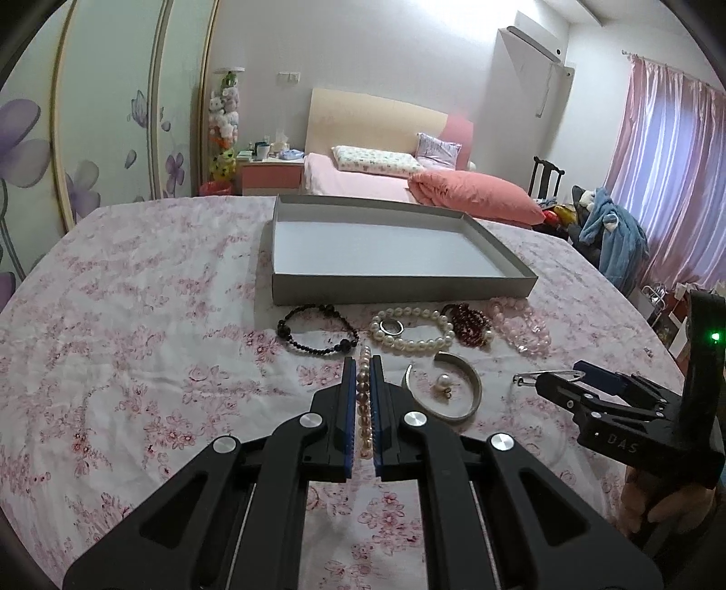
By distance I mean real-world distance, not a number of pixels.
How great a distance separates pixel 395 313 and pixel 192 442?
0.203 m

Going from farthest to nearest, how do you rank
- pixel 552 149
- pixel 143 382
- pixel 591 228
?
1. pixel 552 149
2. pixel 591 228
3. pixel 143 382

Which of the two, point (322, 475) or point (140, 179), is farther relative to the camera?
point (140, 179)

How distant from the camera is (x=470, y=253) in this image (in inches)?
16.01

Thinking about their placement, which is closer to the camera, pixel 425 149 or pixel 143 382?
pixel 143 382

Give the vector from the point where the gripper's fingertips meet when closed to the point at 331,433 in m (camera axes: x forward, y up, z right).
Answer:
(-0.058, -0.004, -0.008)

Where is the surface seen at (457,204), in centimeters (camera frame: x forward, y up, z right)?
(124.5, 43.4, 45.9)

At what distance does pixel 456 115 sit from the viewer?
205.7 centimetres

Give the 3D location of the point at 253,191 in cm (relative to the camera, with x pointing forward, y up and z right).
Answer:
(184.0, 75.8, -78.8)

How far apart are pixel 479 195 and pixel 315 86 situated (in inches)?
60.32

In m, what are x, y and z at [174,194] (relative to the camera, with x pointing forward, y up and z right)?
(1.426, 0.646, -1.208)

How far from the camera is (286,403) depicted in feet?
0.566

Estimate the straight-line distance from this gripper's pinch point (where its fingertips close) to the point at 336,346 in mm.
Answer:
85

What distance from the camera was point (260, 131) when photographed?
1833 millimetres

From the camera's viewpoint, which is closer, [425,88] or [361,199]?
[361,199]

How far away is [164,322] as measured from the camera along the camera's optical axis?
200 millimetres

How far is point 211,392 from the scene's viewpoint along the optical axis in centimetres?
16.5

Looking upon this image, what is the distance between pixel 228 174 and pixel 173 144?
1.827ft

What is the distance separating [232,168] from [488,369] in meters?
2.128

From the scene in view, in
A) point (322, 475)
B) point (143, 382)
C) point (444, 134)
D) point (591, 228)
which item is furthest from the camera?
point (444, 134)

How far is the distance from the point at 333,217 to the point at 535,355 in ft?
1.067

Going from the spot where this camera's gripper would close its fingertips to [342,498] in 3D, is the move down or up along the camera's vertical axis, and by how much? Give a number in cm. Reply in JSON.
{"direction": "down", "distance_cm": 8.1}

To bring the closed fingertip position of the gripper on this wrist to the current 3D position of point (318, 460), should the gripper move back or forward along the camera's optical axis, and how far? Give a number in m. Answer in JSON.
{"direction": "back", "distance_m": 0.069}

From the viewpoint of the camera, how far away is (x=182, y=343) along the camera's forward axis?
0.619 ft

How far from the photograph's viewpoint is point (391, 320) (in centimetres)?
25.4

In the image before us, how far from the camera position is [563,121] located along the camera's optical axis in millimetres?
2058

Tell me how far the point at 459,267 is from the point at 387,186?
1429 millimetres
